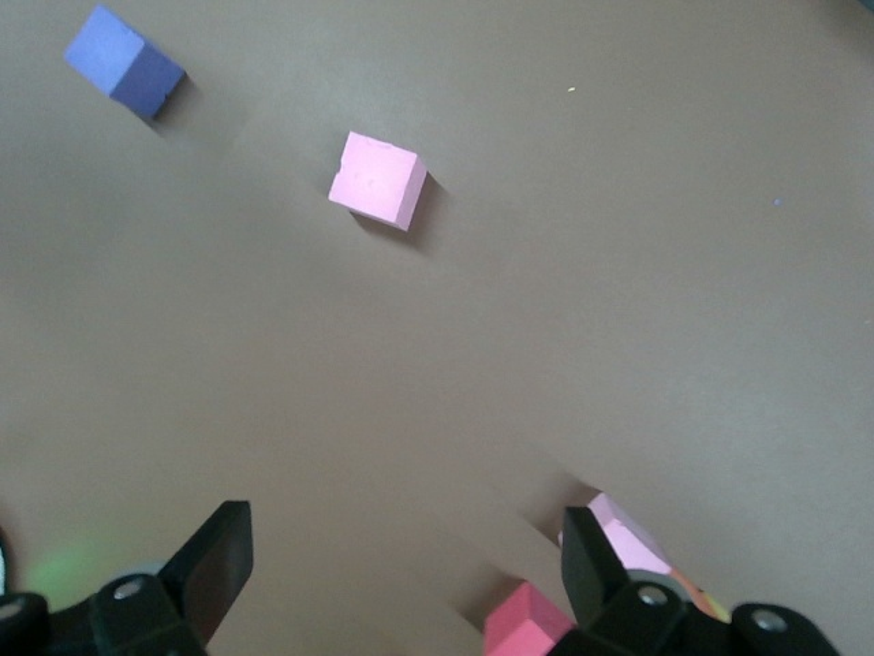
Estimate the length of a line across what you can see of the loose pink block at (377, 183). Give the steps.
Real span ≈ 6.2 cm
Opposite edges: (367, 216), (391, 145)
Span in the image = √((391 − 367)² + (216 − 145)²) = 75 px
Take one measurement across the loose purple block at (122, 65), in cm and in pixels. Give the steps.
Real span ≈ 6.1 cm
Opposite edges: (102, 92), (144, 38)
Span in the image = √((144 − 102)² + (92 − 38)²) = 68 px
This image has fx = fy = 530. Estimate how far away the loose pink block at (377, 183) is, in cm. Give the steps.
Distance = focal length × real span ÷ span in the image = 530 × 6.2 ÷ 75 = 43.8 cm
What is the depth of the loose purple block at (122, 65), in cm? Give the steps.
Distance = focal length × real span ÷ span in the image = 530 × 6.1 ÷ 68 = 47.5 cm
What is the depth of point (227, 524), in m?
0.134
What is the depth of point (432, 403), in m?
0.508
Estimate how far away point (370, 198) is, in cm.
44.3
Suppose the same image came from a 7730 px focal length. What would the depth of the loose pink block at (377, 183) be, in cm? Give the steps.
Distance = focal length × real span ÷ span in the image = 7730 × 6.2 ÷ 75 = 639.0 cm
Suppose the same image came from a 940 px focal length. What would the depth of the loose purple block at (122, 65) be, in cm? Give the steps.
Distance = focal length × real span ÷ span in the image = 940 × 6.1 ÷ 68 = 84.3 cm
